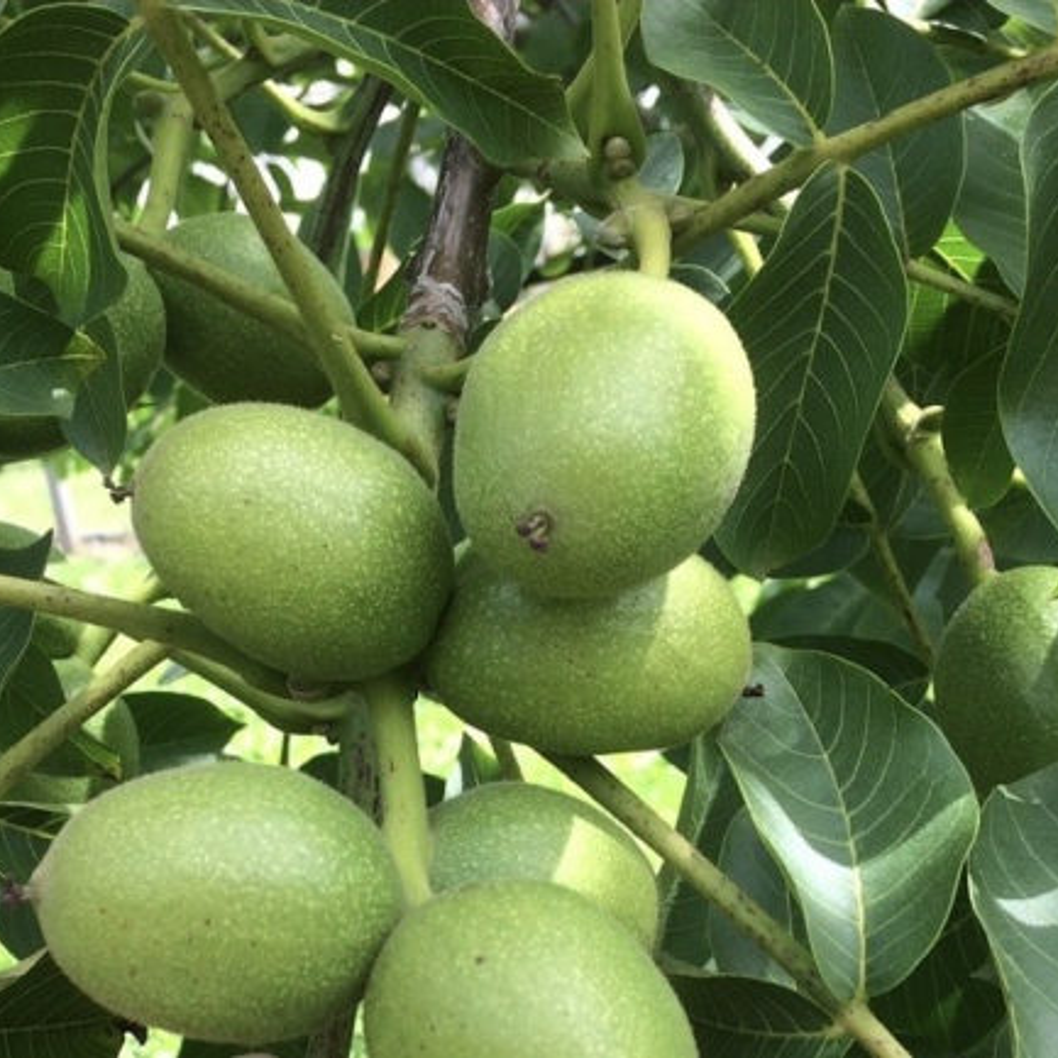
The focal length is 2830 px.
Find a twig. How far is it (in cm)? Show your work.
Pixel: (937, 480)
Edge pixels: (888, 382), (988, 577)
Size in the image = sqrt((988 - 888)^2 + (577 - 382)^2) = 219 px
Real size ≈ 4.0 cm
Depth = focal length * real size / size in the image = 2830 * 4.0 / 219 = 51.7 cm
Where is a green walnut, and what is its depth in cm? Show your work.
Pixel: (221, 900)
Edge pixels: (35, 900), (397, 905)
Size in the image = sqrt((397 - 35)^2 + (905 - 900)^2) = 362 px
Real size ≈ 4.9 cm
Depth = focal length * real size / size in the image = 2830 * 4.9 / 362 = 38.3 cm
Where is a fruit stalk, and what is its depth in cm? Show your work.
Pixel: (401, 783)
Edge pixels: (384, 678), (419, 905)
Size in the image = sqrt((419 - 384)^2 + (905 - 678)^2) = 230 px
Real size ≈ 3.4 cm
Depth = focal length * real size / size in the image = 2830 * 3.4 / 230 = 41.8 cm
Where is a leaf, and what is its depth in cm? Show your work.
Pixel: (814, 365)
Edge pixels: (766, 570), (853, 174)
Size in the image = sqrt((853 - 766)^2 + (570 - 174)^2) = 405 px
Real size ≈ 6.3 cm
Depth = focal length * real size / size in the image = 2830 * 6.3 / 405 = 44.0 cm
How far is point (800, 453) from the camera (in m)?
0.45
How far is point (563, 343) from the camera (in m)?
0.39
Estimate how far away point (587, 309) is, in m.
0.40
